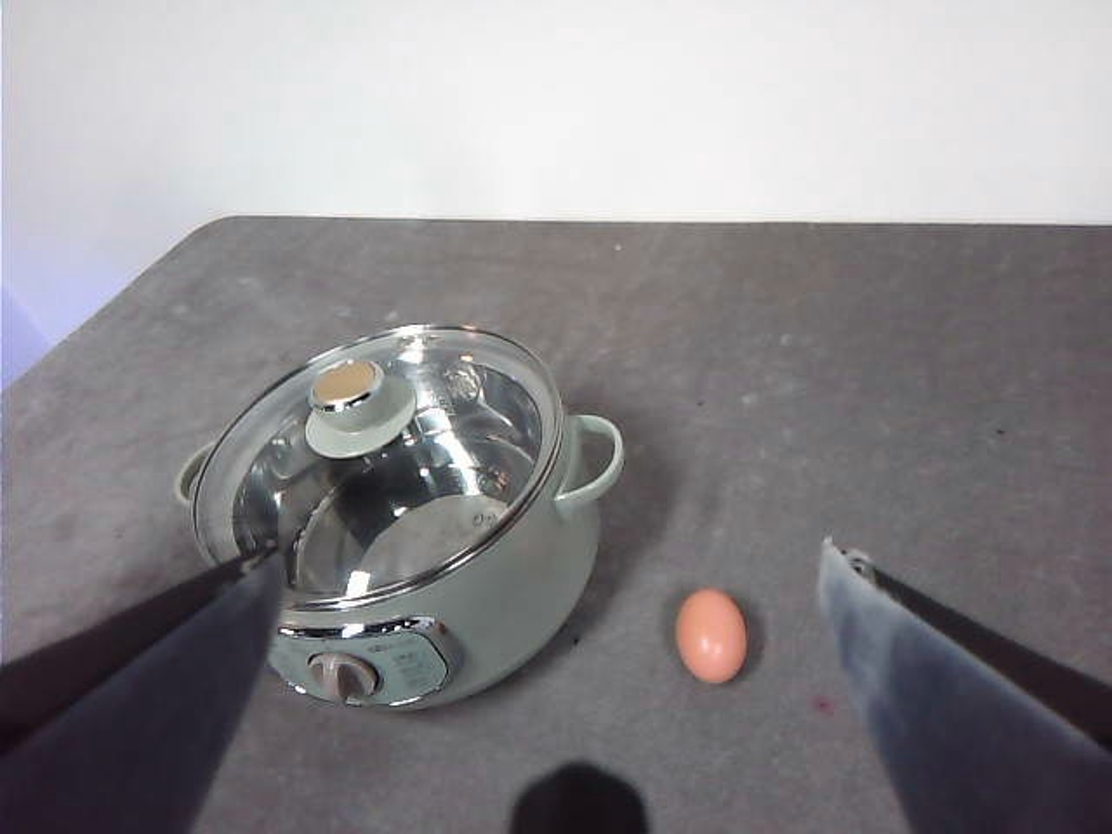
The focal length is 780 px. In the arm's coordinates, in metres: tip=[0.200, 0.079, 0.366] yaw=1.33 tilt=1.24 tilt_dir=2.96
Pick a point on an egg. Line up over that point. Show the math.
Egg: pixel (709, 635)
Going straight down, the gripper lands: below the image
Offset right in the image ≈ 0.033 m
Offset up in the image ≈ 0.185 m
Image right, in the arm's axes = (cos(yaw), sin(yaw)) = (cos(1.33), sin(1.33)) = (0.238, 0.971)
Image up, in the arm's axes = (-sin(yaw), cos(yaw)) = (-0.971, 0.238)
Move = offset right · image right + offset up · image up = 0.033 · (0.238, 0.971) + 0.185 · (-0.971, 0.238) = (-0.172, 0.076) m
Target = tip + move = (0.200, 0.079) + (-0.172, 0.076) = (0.028, 0.155) m
Length of the move = √((-0.172)² + 0.076²) = 0.188 m
Lined up before the move (within 0.02 m)? 0.188 ≥ 0.02, so no
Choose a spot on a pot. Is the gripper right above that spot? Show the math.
Pot: pixel (506, 598)
Going straight down, the gripper lands: below the image
Offset right in the image ≈ -0.080 m
Offset up in the image ≈ 0.187 m
Image right, in the arm's axes = (cos(yaw), sin(yaw)) = (cos(1.33), sin(1.33)) = (0.238, 0.971)
Image up, in the arm's axes = (-sin(yaw), cos(yaw)) = (-0.971, 0.238)
Move = offset right · image right + offset up · image up = -0.080 · (0.238, 0.971) + 0.187 · (-0.971, 0.238) = (-0.201, -0.033) m
Target = tip + move = (0.200, 0.079) + (-0.201, -0.033) = (-0.001, 0.046) m
Length of the move = √((-0.201)² + (-0.033)²) = 0.204 m
Lined up (within 0.02 m)? 0.204 ≥ 0.02, so no
